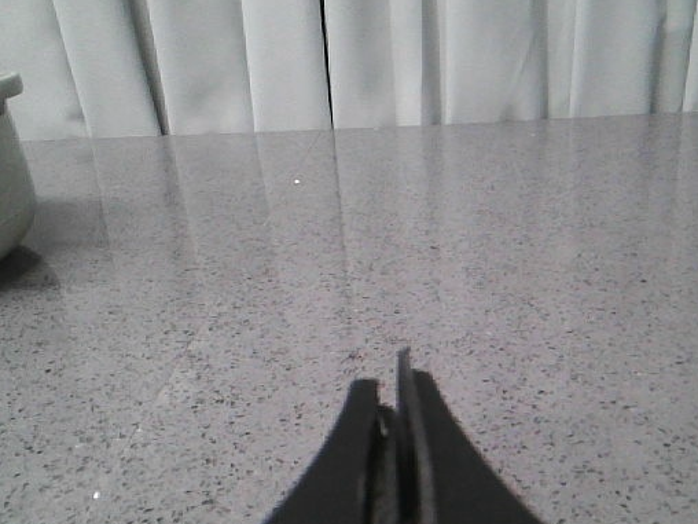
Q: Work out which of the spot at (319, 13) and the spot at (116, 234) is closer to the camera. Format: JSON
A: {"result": "spot at (116, 234)"}
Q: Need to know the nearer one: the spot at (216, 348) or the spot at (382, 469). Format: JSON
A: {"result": "spot at (382, 469)"}
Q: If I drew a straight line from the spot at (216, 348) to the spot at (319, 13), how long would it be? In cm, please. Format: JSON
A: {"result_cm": 49.2}
